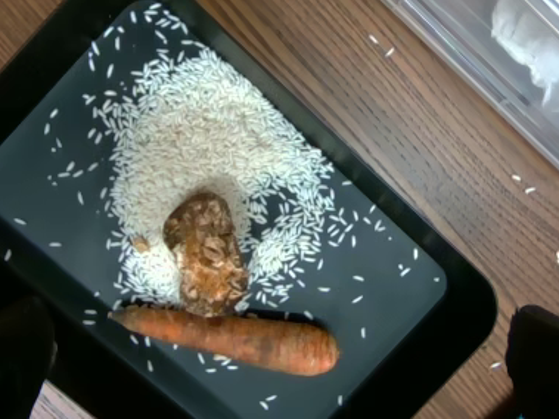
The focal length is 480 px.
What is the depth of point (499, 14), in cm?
26.2
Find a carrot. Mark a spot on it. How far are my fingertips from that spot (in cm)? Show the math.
Where the fingertips would meet: at (276, 325), depth ≈ 9.5 cm
Carrot: at (291, 347), depth ≈ 25.7 cm
Forward = object depth - fingertip depth = 25.7 - 9.5 = 16.2 cm
Right of the fingertips ≈ 0.6 cm
Down from the fingertips ≈ 7.0 cm
Total distance = √(forward² + right² + down²) = √(16.2² + 0.6² + 7.0²) = 17.7 cm
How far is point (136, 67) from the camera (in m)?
0.262
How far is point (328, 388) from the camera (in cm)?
28.6
